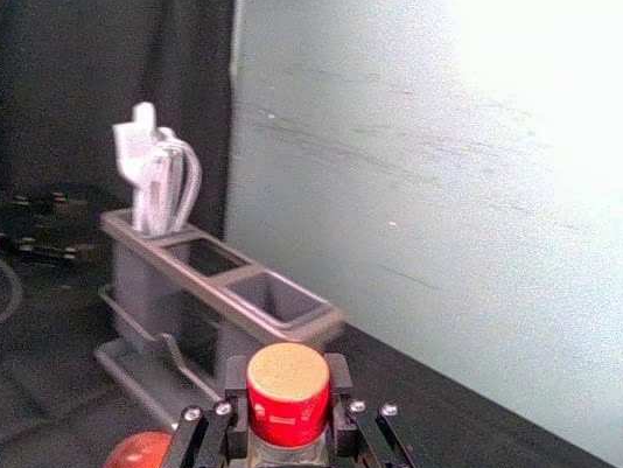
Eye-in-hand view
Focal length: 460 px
Input: Tell me if the cap is wider than 1 cm.
A: Yes B: No
Output: A
